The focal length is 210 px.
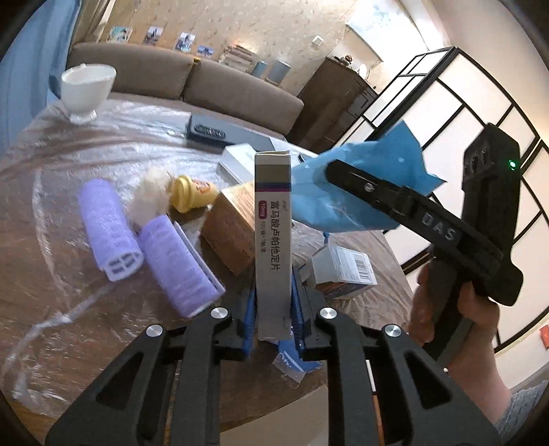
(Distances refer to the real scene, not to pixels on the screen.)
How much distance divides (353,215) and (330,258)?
0.070 metres

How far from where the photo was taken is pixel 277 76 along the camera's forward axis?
156.7 centimetres

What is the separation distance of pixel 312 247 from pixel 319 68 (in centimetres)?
207.2

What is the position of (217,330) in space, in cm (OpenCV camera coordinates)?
(-2.0, 4.0, 7.1)

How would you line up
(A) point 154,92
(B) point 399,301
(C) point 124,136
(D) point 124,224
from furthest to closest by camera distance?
(A) point 154,92
(B) point 399,301
(C) point 124,136
(D) point 124,224

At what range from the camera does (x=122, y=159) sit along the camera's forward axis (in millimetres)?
218

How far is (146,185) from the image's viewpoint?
0.496 ft

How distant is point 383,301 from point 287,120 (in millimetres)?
1685

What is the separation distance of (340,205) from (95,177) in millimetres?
271

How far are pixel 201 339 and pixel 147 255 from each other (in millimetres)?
114

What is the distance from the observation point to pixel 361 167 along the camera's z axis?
5.78 inches

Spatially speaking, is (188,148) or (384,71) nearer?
(188,148)

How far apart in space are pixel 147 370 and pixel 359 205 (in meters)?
0.165

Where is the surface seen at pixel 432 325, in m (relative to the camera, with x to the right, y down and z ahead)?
(0.126, 0.079, 0.113)

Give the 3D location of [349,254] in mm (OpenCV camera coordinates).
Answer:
(94, 36, 237)

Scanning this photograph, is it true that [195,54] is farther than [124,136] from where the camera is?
Yes

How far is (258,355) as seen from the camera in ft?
0.569

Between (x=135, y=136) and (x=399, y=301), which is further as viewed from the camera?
(x=399, y=301)

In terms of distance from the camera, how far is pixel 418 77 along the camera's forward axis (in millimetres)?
877

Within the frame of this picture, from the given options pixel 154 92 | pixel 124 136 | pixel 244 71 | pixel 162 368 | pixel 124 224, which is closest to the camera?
pixel 162 368

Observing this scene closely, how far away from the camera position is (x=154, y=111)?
30.7 cm

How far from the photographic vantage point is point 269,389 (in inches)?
6.11

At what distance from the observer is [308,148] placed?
192.1 cm
